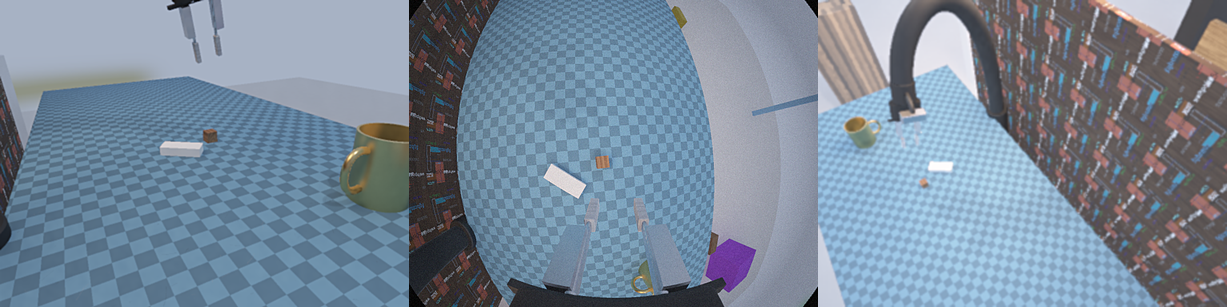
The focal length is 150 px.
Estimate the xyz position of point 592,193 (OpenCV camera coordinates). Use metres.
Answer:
(-0.044, 0.083, 0.305)

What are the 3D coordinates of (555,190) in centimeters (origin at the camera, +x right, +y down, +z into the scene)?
(-11.8, 7.6, 28.8)

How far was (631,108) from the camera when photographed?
0.33 m

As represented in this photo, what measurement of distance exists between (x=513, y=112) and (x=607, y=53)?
0.27m

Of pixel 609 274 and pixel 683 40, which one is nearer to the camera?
pixel 609 274

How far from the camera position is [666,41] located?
0.37m

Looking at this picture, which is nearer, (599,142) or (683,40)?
(599,142)

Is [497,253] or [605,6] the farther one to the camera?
[605,6]

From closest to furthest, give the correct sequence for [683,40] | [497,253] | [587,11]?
[497,253]
[587,11]
[683,40]

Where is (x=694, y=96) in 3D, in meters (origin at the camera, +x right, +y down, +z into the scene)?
(0.237, -0.167, 0.380)

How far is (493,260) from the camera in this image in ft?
0.77

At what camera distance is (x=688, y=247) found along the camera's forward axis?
36.0 centimetres

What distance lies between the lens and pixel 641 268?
31.3 centimetres

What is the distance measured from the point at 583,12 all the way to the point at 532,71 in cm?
25.9

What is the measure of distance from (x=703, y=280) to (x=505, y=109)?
2759 mm

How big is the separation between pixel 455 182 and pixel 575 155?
1.561 ft

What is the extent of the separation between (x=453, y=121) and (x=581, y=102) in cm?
49.3

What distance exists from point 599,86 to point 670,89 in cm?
18.9

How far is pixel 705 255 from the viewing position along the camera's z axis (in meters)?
0.38

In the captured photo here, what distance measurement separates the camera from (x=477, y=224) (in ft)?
0.77

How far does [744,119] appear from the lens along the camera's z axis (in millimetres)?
1630

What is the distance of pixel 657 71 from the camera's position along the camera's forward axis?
1.165 feet

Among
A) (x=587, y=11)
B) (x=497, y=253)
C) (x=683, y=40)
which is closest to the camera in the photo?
(x=497, y=253)
